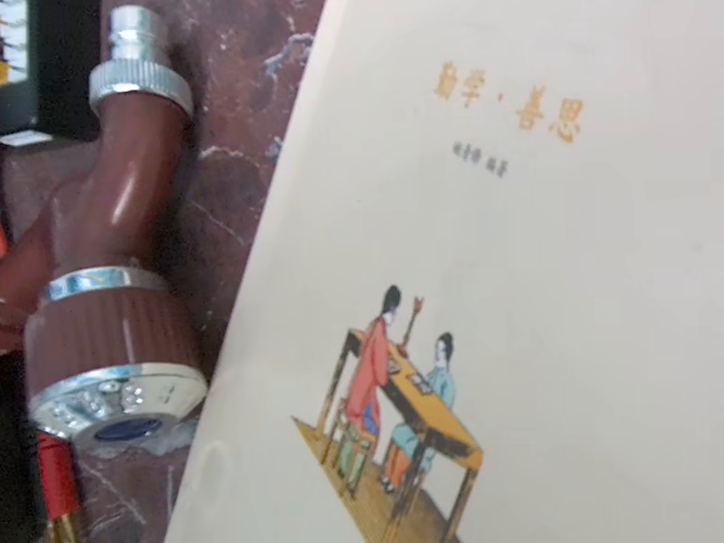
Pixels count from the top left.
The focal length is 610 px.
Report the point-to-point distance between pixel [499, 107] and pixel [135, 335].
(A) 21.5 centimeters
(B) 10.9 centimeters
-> B
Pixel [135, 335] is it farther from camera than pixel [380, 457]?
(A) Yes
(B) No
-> A
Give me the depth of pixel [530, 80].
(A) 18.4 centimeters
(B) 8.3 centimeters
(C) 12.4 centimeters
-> C
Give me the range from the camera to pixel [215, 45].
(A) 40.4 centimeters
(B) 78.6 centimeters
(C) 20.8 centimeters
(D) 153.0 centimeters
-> C
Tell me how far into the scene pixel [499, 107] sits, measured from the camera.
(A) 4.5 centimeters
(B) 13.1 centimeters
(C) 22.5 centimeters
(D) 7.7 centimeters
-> B
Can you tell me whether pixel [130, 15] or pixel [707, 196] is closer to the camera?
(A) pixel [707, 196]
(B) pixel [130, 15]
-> A
